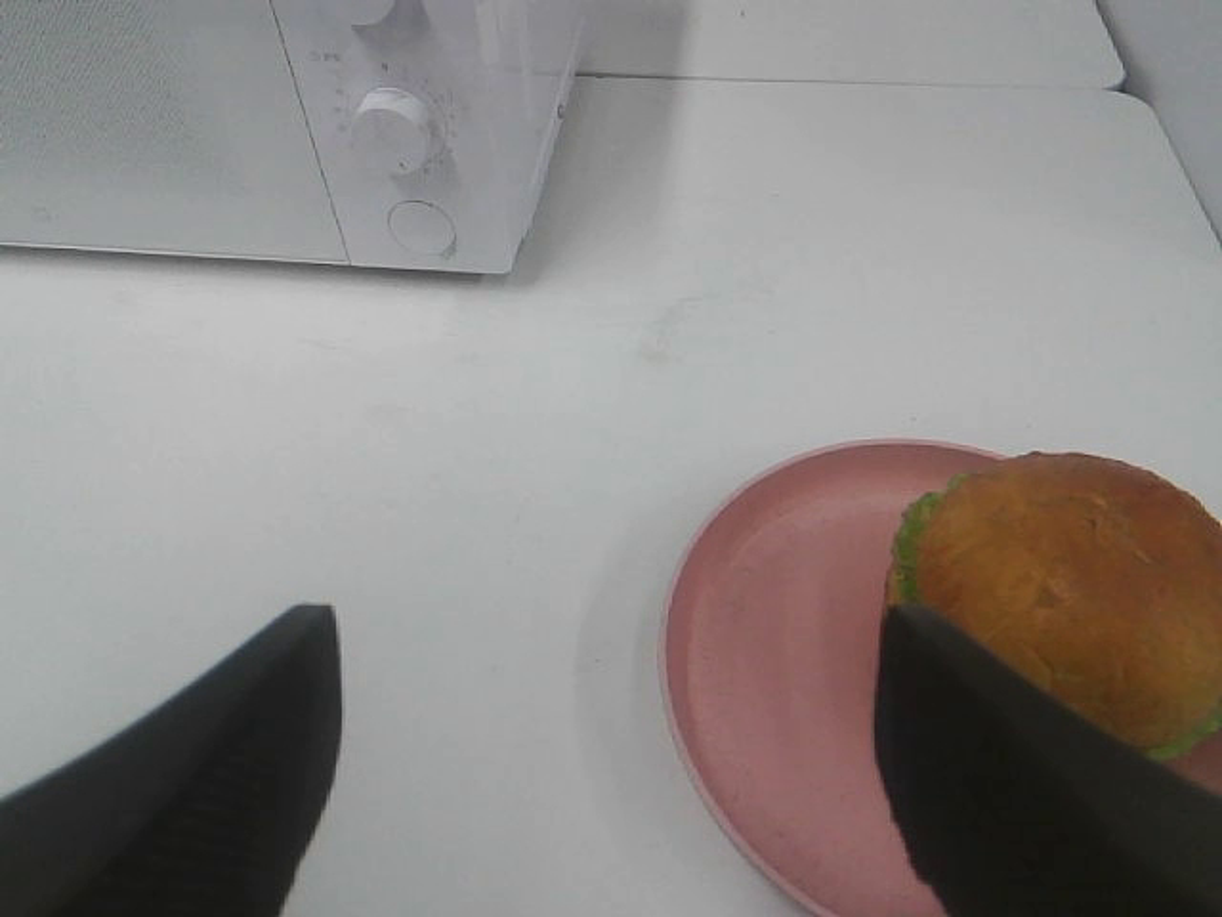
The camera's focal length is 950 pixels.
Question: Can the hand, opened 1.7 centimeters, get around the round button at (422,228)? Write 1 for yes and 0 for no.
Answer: 0

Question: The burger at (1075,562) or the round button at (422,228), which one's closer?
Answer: burger

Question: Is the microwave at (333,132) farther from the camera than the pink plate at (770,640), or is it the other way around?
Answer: microwave

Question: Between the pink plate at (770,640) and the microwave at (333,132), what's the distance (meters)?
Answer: 0.319

